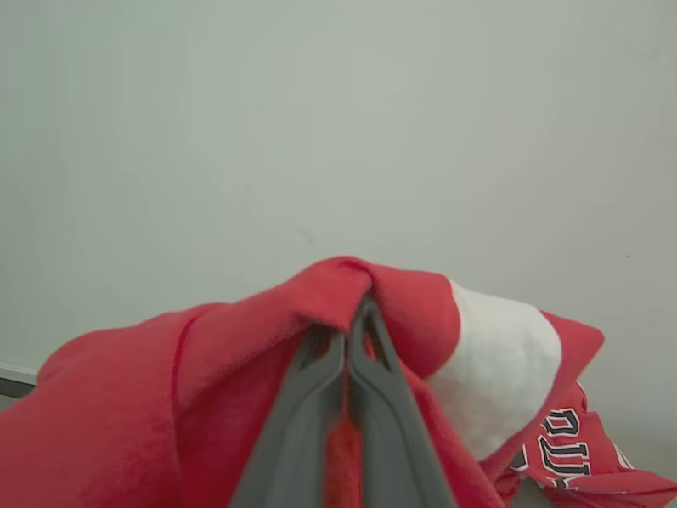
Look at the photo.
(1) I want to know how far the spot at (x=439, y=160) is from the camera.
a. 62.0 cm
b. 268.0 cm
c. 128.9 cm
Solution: a. 62.0 cm
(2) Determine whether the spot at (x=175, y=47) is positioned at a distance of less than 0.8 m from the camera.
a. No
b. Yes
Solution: b. Yes
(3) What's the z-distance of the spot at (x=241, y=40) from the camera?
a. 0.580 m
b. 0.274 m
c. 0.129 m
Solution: a. 0.580 m
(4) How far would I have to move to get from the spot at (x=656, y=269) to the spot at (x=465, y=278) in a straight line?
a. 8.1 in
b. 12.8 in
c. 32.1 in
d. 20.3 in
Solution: b. 12.8 in
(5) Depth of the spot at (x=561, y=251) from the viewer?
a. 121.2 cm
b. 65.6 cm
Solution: b. 65.6 cm
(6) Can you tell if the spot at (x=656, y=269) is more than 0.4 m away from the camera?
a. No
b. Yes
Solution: b. Yes
